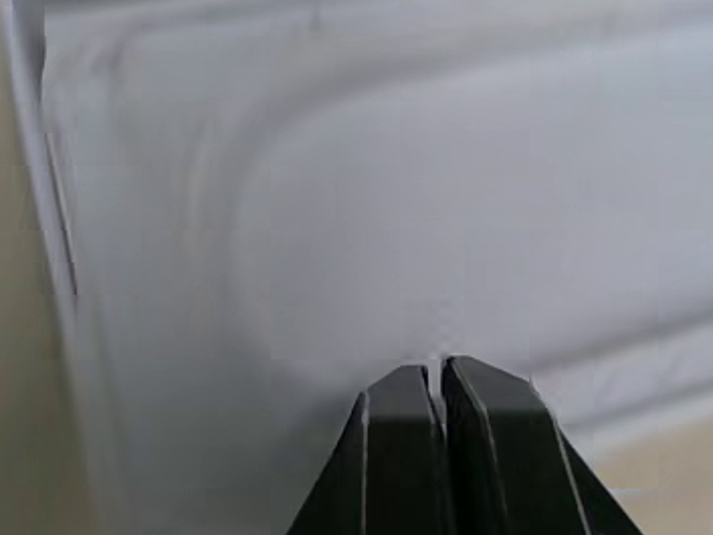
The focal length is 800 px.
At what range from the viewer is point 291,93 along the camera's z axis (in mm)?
121

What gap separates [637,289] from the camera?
0.11 meters

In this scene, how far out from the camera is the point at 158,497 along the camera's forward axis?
0.312ft

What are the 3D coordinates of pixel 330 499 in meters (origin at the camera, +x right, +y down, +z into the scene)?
(-0.002, 0.019, 0.065)

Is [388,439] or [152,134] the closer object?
[388,439]

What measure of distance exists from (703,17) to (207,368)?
0.10 metres

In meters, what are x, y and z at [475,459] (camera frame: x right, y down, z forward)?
(0.011, 0.017, 0.070)

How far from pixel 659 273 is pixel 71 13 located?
0.314ft

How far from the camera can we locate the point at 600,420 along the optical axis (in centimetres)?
10.4

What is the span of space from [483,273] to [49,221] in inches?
2.40

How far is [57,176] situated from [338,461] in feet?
0.22

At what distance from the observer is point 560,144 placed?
0.12 m

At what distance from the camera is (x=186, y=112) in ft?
0.39

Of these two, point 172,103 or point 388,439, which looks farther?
point 172,103

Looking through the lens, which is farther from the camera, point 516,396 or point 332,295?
point 332,295

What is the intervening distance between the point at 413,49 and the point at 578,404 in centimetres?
6.0

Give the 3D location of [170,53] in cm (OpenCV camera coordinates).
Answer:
(-2.7, -3.1, 12.1)

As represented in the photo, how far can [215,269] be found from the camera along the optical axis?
0.11 metres

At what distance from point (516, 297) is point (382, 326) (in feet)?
0.07

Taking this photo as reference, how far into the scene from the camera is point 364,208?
4.61 inches

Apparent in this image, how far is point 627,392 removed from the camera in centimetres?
10.6
